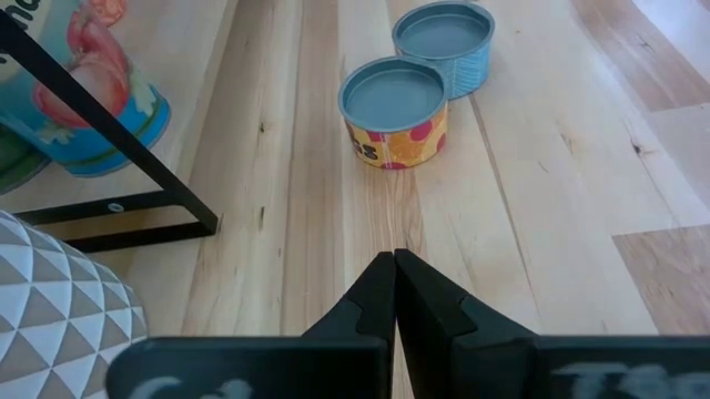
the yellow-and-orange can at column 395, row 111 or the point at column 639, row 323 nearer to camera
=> point at column 639, row 323
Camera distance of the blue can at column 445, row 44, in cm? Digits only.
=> 23.4
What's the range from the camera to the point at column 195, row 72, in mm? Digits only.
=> 233
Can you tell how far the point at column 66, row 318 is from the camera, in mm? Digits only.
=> 139
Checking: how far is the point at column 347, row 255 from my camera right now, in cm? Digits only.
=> 19.3
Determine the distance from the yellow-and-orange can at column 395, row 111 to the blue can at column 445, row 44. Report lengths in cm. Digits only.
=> 6.7
